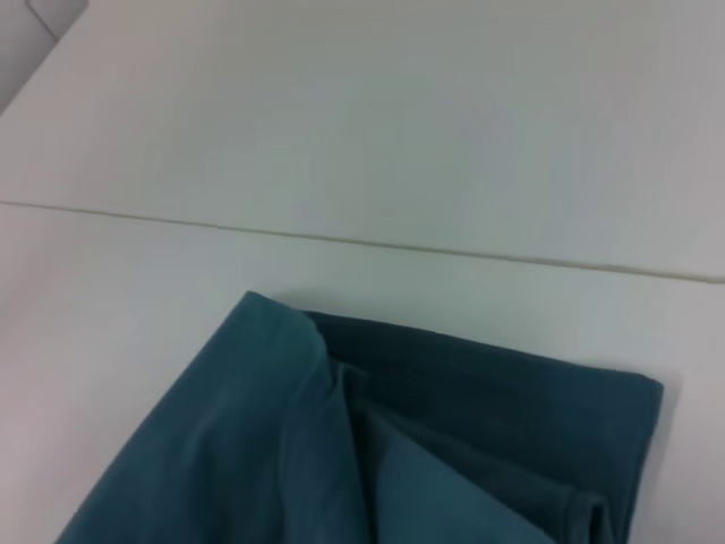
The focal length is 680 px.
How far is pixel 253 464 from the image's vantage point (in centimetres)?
30.0

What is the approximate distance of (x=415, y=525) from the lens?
253mm

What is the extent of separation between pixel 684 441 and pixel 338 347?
6.33 inches

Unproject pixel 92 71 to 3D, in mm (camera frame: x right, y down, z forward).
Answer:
(-254, -187, 637)

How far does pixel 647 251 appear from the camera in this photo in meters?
0.331

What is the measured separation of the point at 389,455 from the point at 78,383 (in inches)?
8.70

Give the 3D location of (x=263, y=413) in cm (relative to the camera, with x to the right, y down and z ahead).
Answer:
(-4.7, 6.1, 30.6)

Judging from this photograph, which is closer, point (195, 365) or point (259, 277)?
point (195, 365)

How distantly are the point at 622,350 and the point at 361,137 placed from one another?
22.4 centimetres

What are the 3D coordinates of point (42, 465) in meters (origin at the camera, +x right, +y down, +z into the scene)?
(-0.179, 0.104, 0.381)

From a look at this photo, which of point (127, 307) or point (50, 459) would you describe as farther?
point (127, 307)

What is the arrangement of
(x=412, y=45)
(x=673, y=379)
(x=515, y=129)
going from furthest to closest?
(x=412, y=45) → (x=515, y=129) → (x=673, y=379)

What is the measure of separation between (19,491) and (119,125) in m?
0.305

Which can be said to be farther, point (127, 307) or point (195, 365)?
point (127, 307)

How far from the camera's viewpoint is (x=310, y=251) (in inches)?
16.02

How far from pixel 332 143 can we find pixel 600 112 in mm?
170

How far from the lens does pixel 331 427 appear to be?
0.955ft

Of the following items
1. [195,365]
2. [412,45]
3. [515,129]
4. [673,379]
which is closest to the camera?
[673,379]

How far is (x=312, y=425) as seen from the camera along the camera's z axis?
0.294m

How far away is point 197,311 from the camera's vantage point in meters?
0.409

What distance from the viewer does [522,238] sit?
0.360 metres

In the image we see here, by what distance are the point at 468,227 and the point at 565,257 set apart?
57mm

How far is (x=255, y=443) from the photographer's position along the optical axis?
0.302 meters
